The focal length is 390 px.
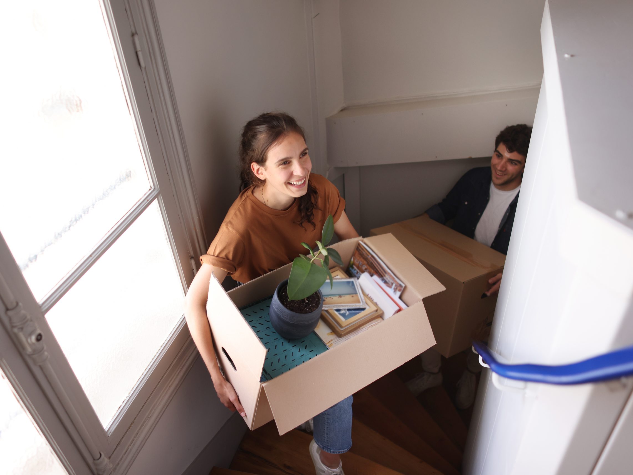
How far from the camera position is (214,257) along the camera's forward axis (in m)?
1.26

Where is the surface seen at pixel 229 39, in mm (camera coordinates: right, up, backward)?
(-310, 707, -1414)

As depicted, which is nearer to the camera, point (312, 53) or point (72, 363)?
point (72, 363)

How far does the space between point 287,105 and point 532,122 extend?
1.31 metres

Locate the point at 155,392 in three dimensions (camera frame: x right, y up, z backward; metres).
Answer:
(-0.51, -0.49, -1.26)

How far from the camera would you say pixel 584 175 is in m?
0.46

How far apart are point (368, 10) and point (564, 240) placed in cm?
210

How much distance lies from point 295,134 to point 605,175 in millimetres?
1038

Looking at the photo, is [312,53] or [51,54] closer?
[51,54]

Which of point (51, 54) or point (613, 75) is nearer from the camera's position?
point (613, 75)

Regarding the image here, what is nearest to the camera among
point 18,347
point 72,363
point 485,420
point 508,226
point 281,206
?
point 18,347

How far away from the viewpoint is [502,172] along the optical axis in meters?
1.96

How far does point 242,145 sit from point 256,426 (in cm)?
92

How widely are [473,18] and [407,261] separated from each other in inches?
59.9

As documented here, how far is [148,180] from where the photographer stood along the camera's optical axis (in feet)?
3.87

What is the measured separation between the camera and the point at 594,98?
1.90ft

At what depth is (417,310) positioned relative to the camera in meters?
1.12

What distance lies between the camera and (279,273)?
1307mm

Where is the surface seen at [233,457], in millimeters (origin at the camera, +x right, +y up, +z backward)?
(-373, -992, -1782)

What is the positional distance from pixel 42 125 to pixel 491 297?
1.71 m

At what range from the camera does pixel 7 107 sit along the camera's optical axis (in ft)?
2.49

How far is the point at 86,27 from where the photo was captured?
93 cm

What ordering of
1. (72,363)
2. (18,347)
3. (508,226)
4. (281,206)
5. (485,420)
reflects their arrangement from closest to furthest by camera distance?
(18,347) → (72,363) → (485,420) → (281,206) → (508,226)
